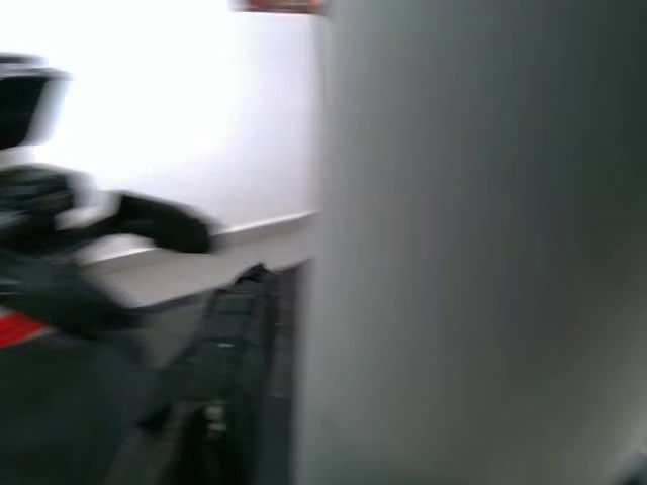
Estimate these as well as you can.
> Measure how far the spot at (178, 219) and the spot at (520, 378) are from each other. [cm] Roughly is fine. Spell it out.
eighteen centimetres
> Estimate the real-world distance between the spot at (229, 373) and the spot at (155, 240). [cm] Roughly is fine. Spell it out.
sixteen centimetres
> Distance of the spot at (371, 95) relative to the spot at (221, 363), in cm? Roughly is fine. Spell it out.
five centimetres
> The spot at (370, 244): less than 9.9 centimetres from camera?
yes
